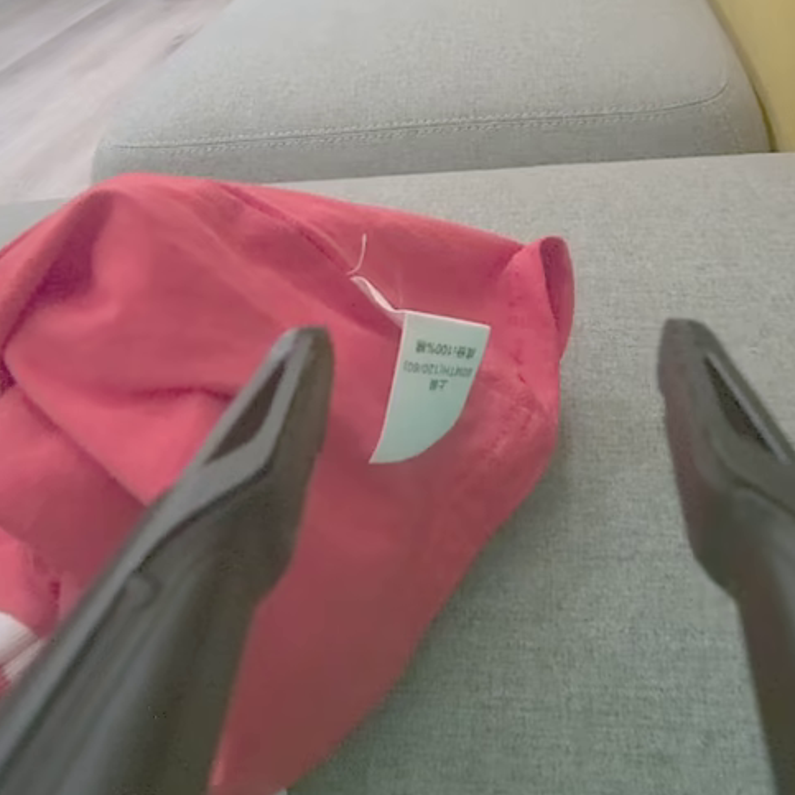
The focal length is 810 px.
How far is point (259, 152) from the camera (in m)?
0.633
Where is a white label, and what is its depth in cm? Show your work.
Position in the image: (432, 382)
Edge pixels: (421, 451), (442, 316)
Apparent span = √((442 - 421)² + (451 - 316)²) = 137 px
True span ≈ 3.2 cm
Distance from the camera = focal length × true span / apparent span = 810 × 3.2 / 137 = 18.9 cm
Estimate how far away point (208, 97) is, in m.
0.666
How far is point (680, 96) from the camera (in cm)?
61.6
